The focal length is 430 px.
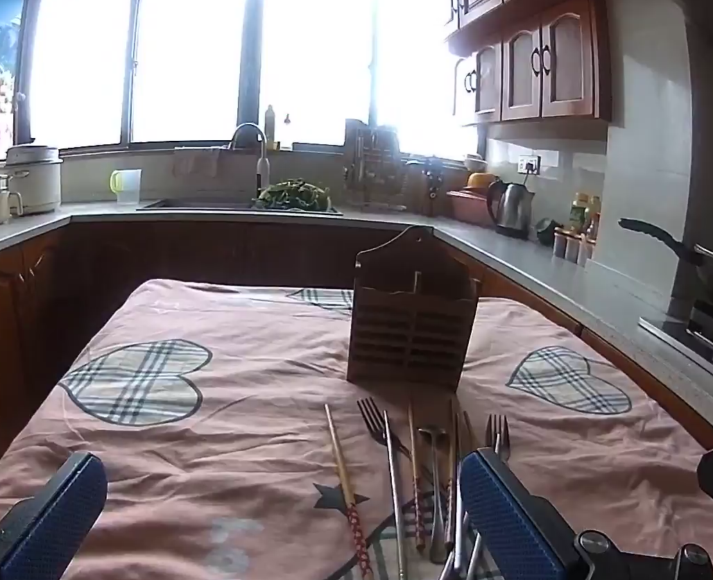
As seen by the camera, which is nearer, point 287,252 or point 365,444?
point 365,444

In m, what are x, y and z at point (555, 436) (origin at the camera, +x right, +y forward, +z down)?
(0.232, 0.430, 0.157)

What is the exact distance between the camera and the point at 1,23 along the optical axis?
1345mm

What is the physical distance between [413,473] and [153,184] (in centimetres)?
200.4

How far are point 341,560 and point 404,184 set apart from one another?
187.5 cm

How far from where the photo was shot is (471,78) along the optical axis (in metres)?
1.83

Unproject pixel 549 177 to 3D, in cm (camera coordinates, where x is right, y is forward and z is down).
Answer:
(87.4, 173.4, -50.4)

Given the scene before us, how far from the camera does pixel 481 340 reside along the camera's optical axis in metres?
0.69

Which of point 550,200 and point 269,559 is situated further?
point 550,200

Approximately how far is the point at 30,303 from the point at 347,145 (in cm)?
149.2

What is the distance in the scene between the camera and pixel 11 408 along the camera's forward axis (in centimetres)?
98.9

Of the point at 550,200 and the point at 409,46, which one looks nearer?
the point at 550,200

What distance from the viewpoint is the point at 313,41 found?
6.782ft

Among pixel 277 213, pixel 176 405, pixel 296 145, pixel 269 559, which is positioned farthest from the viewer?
pixel 296 145

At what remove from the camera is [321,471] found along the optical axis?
0.34m

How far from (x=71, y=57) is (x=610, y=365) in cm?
275.1

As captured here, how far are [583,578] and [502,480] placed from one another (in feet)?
0.12

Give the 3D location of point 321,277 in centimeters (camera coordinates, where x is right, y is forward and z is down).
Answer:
(-13.3, 163.3, -4.9)

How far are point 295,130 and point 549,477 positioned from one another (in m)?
2.14

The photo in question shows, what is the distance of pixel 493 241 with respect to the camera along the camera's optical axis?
4.892 ft

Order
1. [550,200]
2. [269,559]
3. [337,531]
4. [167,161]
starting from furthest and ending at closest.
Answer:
[167,161], [550,200], [337,531], [269,559]

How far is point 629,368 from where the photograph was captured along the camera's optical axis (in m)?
0.62

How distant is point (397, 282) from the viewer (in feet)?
1.76
